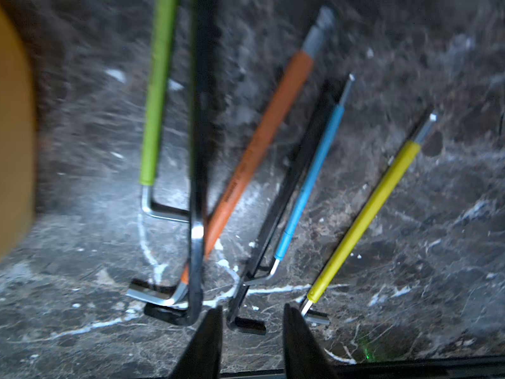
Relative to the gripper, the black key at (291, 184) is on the right.
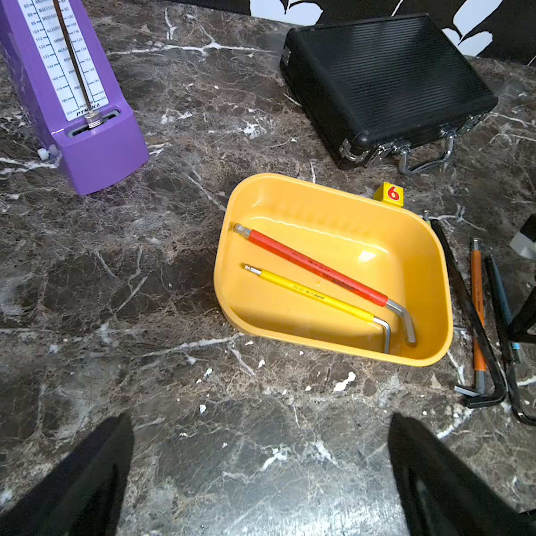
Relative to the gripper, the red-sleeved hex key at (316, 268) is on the right.
